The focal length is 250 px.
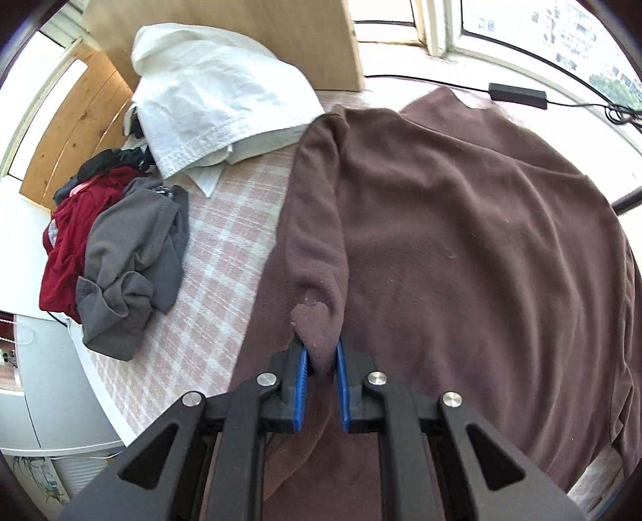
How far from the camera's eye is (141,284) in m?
0.203

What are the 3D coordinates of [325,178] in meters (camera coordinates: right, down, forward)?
(0.003, -0.068, 0.179)

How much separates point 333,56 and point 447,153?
0.504ft

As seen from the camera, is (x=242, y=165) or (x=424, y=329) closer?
(x=424, y=329)

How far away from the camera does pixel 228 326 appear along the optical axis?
0.670 ft

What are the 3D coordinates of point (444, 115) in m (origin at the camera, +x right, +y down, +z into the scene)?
(0.112, -0.140, 0.174)

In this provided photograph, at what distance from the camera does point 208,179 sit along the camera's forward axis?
9.96 inches

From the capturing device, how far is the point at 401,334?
5.85 inches

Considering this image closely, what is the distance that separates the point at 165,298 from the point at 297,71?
287mm

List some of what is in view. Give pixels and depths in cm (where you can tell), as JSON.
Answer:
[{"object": "charger", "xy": [518, 95]}, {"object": "brown shirt", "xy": [462, 241], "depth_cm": 14.9}]

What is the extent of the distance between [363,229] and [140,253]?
8.81 inches

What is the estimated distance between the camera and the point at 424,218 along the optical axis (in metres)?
0.161

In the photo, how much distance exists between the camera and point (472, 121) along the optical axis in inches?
6.53

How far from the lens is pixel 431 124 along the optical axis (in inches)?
6.93

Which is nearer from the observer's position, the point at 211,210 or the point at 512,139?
the point at 512,139

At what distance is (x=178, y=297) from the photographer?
0.763 feet

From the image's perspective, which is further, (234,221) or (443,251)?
(234,221)

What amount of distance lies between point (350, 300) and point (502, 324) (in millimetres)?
108
